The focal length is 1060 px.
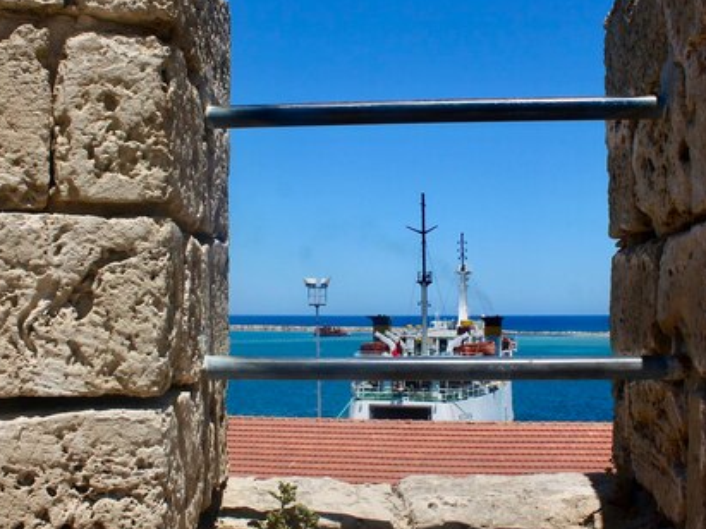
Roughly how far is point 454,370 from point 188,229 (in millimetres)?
872

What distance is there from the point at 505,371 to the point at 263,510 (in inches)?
40.8

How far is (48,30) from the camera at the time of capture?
267 cm

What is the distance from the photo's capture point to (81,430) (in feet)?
8.58

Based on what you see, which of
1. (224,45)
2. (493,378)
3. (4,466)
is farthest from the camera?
(224,45)

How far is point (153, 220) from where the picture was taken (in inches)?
105

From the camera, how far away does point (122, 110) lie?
8.70 feet

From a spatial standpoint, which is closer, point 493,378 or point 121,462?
point 121,462

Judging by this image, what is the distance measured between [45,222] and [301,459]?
3.19 metres

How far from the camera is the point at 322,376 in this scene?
10.3 feet

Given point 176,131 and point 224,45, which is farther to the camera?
point 224,45

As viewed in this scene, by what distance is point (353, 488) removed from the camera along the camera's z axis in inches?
158

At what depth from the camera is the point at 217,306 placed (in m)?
3.58

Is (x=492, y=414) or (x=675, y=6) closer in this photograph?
(x=675, y=6)

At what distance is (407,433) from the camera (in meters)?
5.93

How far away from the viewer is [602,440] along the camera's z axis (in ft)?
18.2

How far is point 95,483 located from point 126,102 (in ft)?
3.08

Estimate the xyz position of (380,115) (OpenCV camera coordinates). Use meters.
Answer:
(0.08, -0.45, 3.18)

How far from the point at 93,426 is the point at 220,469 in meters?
1.11

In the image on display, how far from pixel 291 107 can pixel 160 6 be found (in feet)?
2.02

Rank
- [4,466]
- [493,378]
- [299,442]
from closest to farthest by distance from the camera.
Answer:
[4,466]
[493,378]
[299,442]

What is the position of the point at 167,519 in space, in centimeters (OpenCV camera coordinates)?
(-46, 63, 266)

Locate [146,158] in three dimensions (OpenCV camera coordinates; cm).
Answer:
(-51, -26, 265)
